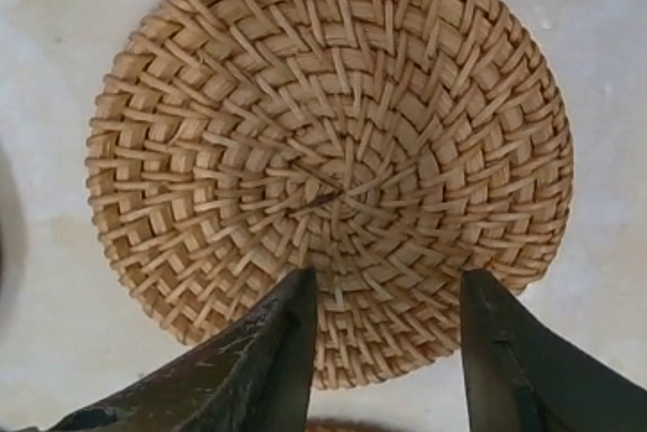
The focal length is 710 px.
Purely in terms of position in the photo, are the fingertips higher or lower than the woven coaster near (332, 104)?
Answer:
lower
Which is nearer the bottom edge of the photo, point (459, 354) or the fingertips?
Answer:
point (459, 354)
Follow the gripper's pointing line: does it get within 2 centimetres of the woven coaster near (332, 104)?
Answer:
no
